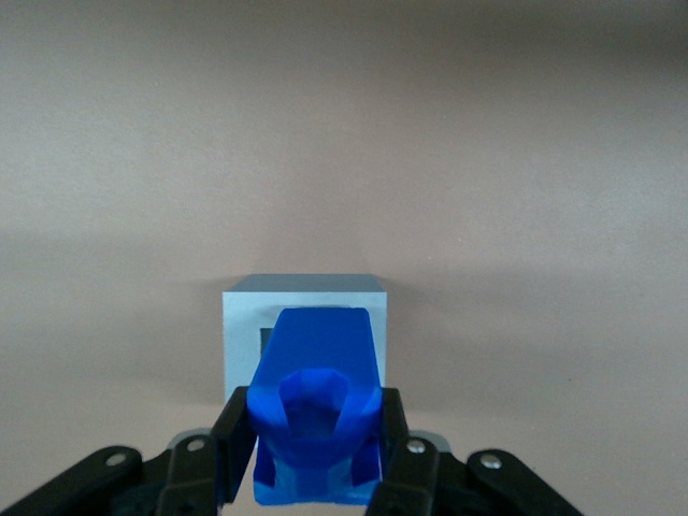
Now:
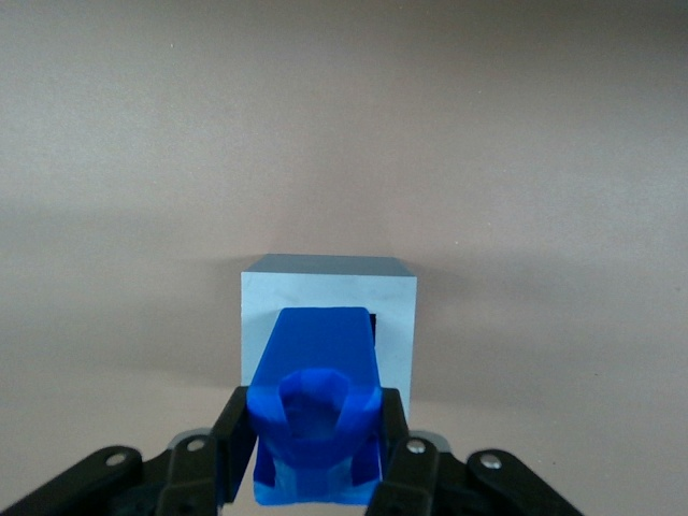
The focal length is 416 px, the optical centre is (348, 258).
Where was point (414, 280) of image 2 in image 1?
[384, 295]
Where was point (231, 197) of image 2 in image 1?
[215, 221]
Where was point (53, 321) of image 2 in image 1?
[46, 345]
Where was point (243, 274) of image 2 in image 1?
[225, 294]
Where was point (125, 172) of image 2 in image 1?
[114, 201]
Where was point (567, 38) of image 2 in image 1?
[523, 66]
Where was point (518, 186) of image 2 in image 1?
[485, 203]
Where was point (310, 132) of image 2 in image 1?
[287, 159]
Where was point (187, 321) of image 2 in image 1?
[176, 341]
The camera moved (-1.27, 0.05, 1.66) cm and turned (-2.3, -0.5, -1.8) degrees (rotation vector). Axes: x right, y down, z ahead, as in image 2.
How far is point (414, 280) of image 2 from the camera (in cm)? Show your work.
Match in image 1: (384, 295)
Lens distortion: small
Without the rotation = (384, 295) rotated by (2.3, 0.5, 1.8) degrees = (387, 279)
Disparity in x = 387 - 414 = -27 px
Pixels from centre = 387 - 348 = 39 px
Depth = (focal length * move right - pixels from centre * move ahead) / disparity = (416 * (-1.27) - 39 * 1.66) / (-27) = (-528.32 - 64.74) / (-27) = -593.06 / (-27) = 22.0 cm
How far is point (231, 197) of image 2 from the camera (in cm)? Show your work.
Match in image 1: (215, 221)
Lens distortion: small
Without the rotation = (215, 221) rotated by (2.3, 0.5, 1.8) degrees = (220, 200)
Disparity in x = 220 - 231 = -11 px
Pixels from centre = 220 - 348 = -128 px
Depth = (focal length * move right - pixels from centre * move ahead) / disparity = (416 * (-1.27) - (-128) * 1.66) / (-11) = (-528.32 - (-212.48)) / (-11) = -315.84 / (-11) = 28.7 cm
